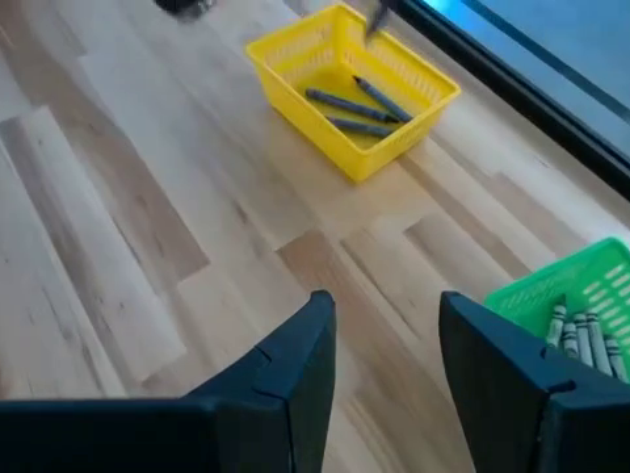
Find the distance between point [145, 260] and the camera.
32.9 centimetres
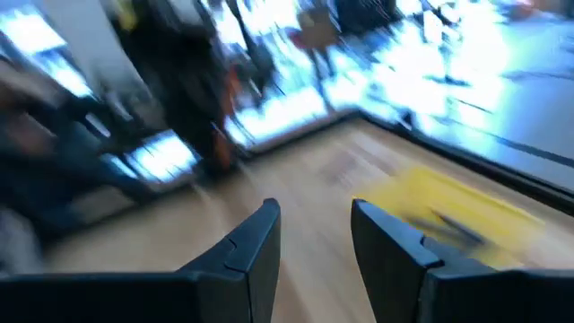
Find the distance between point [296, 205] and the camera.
48.8 centimetres
